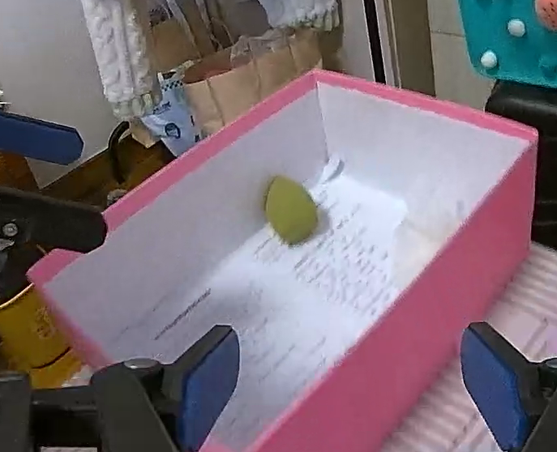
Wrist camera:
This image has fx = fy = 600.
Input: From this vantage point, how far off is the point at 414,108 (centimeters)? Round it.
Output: approximately 44cm
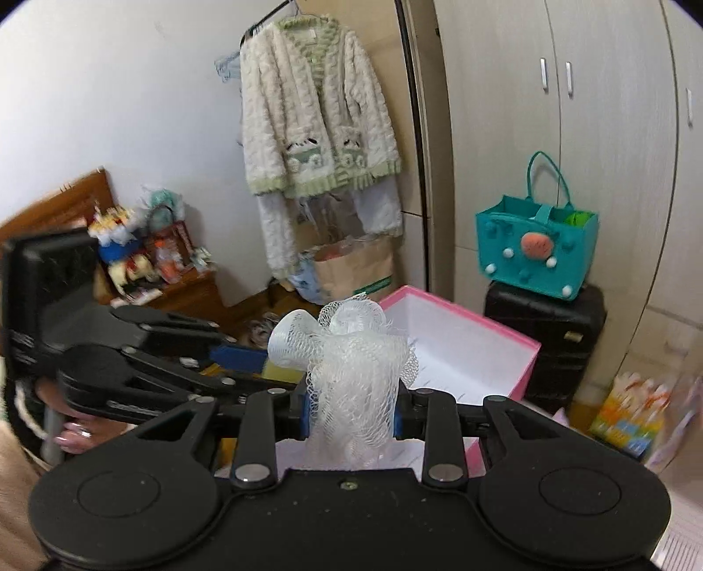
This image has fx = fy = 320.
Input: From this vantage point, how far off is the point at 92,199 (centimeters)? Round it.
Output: approximately 105cm
